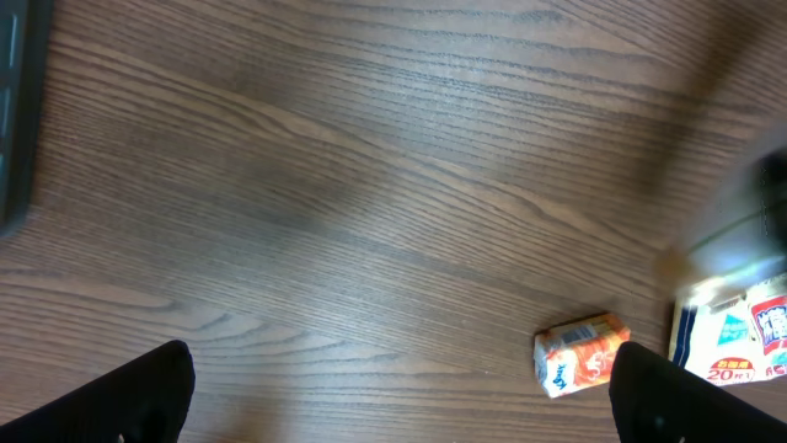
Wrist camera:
Projected onto the approach axis, the distance from the fingertips to the packet at pixel x=574, y=351 comes to 17.3 cm.
Laterally, the packet at pixel x=574, y=351 lies away from the gripper tips by 14.6 cm to the right.
